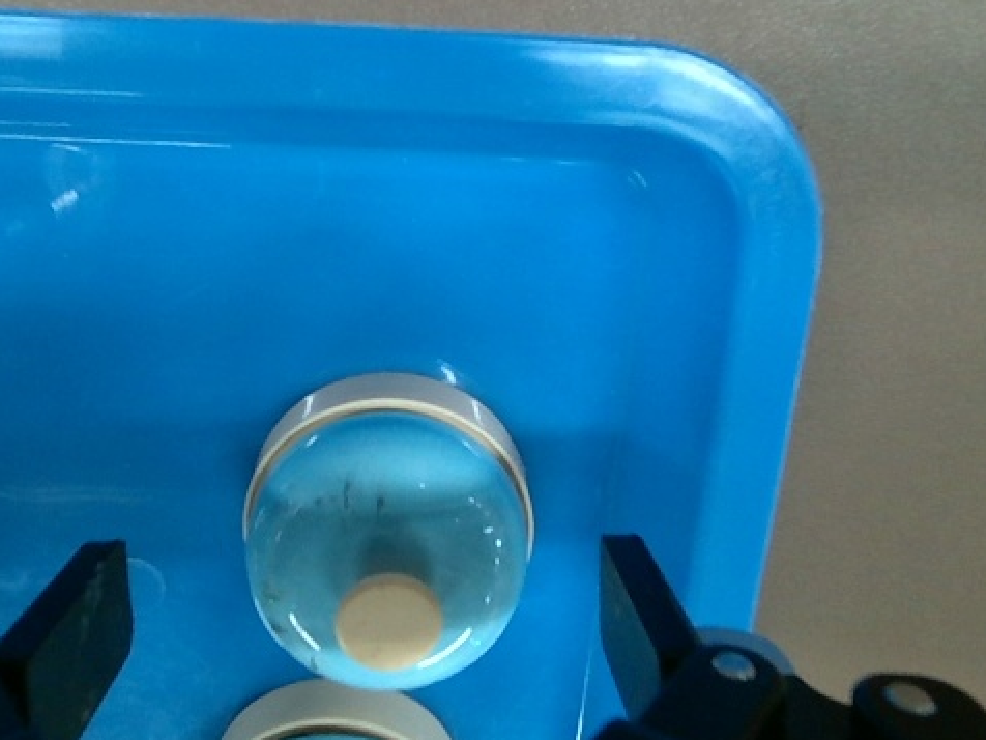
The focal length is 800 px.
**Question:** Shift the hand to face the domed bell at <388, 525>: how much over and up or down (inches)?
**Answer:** right 0.2 / up 0.4

